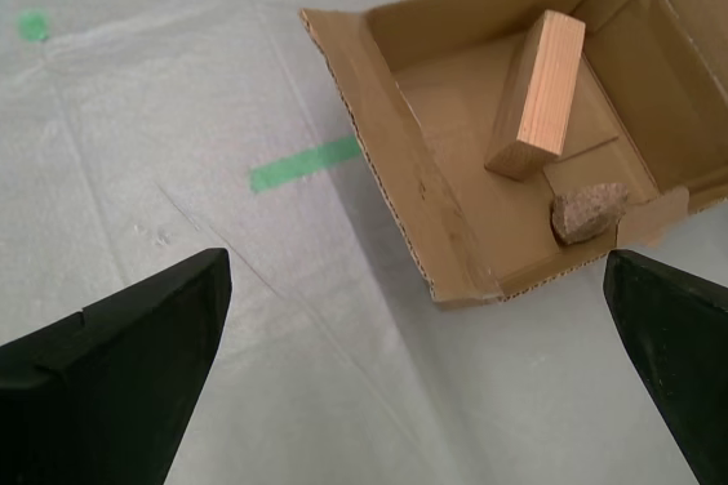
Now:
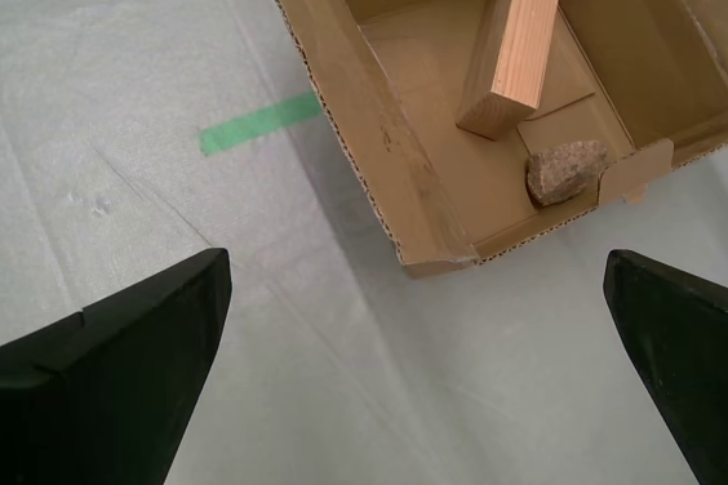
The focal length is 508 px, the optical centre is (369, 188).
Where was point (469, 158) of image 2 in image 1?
[496, 198]
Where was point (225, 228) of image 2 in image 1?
[270, 260]
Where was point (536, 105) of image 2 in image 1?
[559, 151]
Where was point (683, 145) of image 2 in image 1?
[703, 189]
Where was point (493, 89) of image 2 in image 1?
[519, 137]
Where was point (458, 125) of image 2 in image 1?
[487, 167]
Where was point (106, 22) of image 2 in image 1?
[170, 72]
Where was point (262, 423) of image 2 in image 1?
[301, 442]
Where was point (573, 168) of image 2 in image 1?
[596, 209]
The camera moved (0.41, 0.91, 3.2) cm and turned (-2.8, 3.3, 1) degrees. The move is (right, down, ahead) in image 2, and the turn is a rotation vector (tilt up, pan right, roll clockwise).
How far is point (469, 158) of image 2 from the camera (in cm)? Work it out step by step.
Same point in image 1: (496, 198)
Lens distortion: small
Without the rotation = (496, 198) rotated by (2.8, -3.3, -1) degrees = (465, 171)
Parallax in y = 171 − 158 = 13 px
Pixels from centre = 171 − 188 = -17 px
Depth = (focal length × move down − pixels from centre × move ahead) / parallax = (508 × 0.91 − (-17) × 3.2) / 13 = (462.28 − (-54.4)) / 13 = 516.68 / 13 = 39.7 cm
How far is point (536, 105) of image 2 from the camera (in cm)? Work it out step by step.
Same point in image 1: (559, 151)
Lens distortion: small
Without the rotation = (559, 151) rotated by (2.8, -3.3, -1) degrees = (526, 124)
Parallax in y = 124 − 105 = 19 px
Pixels from centre = 124 − 188 = -64 px
Depth = (focal length × move down − pixels from centre × move ahead) / parallax = (508 × 0.91 − (-64) × 3.2) / 19 = (462.28 − (-204.8)) / 19 = 667.08 / 19 = 35.1 cm
